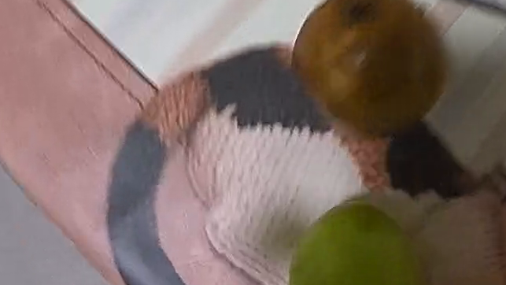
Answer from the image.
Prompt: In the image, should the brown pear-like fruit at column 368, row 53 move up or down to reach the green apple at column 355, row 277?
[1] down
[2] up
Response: [1]

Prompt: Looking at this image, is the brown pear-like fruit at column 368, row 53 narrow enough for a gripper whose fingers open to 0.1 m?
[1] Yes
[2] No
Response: [1]

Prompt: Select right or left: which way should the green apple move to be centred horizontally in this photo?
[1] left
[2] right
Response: [1]

